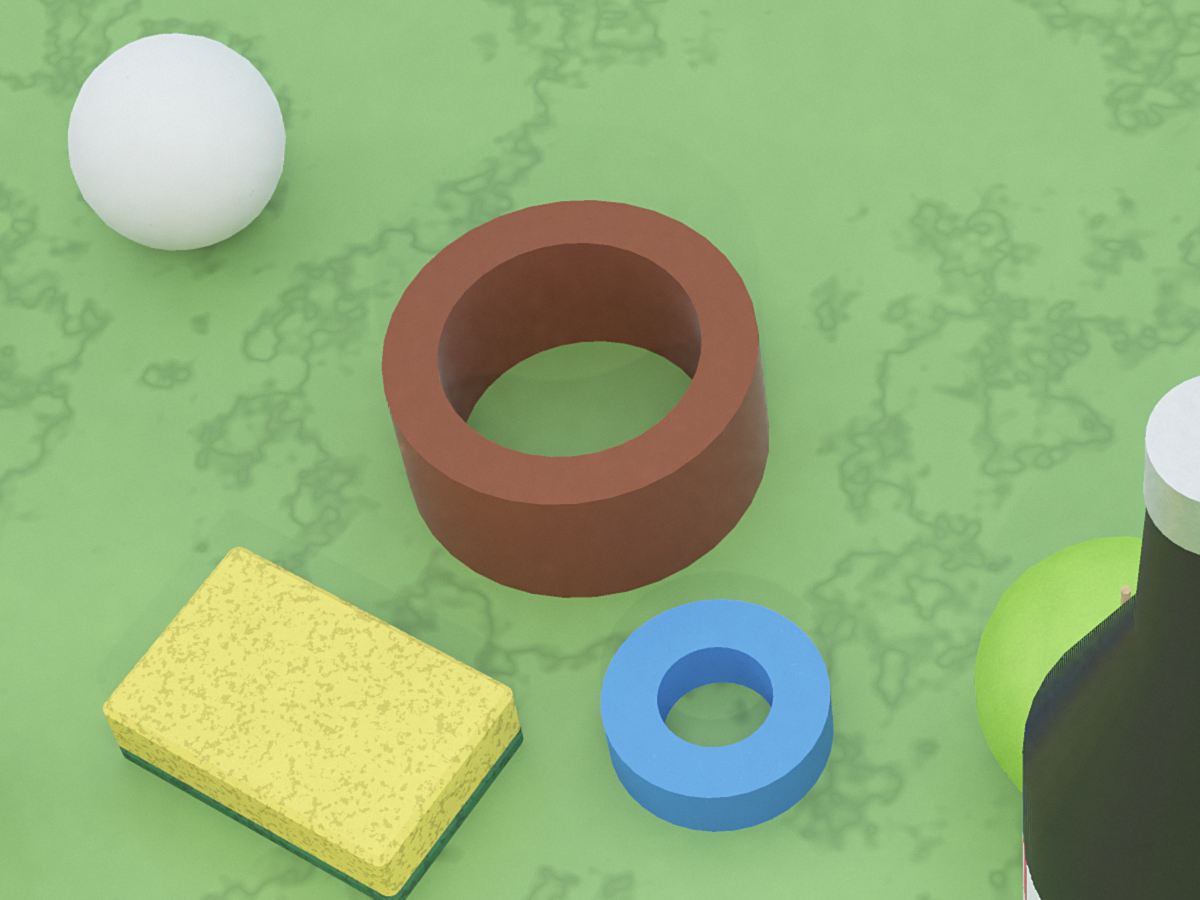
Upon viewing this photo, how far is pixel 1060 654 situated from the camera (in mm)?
862

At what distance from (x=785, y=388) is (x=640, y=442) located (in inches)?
3.15

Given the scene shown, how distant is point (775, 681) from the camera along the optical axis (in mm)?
924

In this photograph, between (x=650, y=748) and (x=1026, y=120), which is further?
(x=1026, y=120)

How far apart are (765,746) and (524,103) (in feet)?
0.863

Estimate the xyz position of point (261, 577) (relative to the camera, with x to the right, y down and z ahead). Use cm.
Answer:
(-9.6, 3.6, 95.2)

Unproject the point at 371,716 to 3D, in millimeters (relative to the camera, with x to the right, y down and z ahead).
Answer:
(-62, 73, 922)

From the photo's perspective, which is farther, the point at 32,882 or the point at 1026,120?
the point at 1026,120

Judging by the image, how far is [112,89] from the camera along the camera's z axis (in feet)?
3.331

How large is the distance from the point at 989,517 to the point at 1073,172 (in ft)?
0.428

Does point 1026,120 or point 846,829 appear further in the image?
point 1026,120

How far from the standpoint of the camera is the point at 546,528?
3.085 ft

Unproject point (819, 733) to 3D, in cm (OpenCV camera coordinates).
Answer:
(5.9, 7.7, 91.3)

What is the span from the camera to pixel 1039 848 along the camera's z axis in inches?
28.12

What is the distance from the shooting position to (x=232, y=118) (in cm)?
101.5

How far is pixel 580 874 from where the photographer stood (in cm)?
91.8

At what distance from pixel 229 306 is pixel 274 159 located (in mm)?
49

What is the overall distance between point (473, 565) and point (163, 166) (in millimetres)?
155

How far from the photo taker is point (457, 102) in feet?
3.552

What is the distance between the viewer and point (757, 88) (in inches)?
42.22

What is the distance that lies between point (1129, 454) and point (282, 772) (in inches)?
10.32
